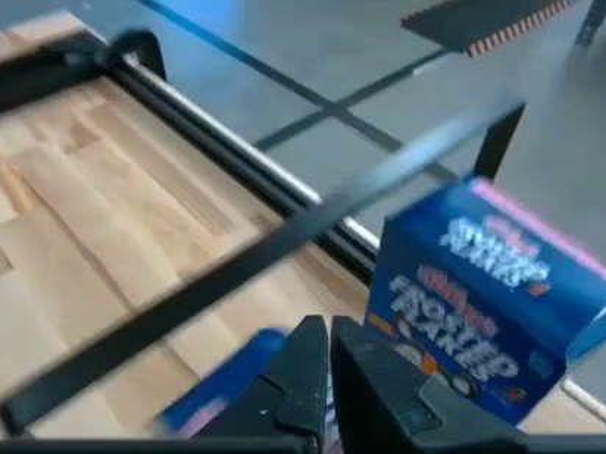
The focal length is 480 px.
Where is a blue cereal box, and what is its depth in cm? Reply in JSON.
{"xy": [497, 301], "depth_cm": 14.2}
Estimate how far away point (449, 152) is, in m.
0.17
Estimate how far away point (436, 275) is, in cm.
15.9
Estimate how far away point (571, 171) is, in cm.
178.2
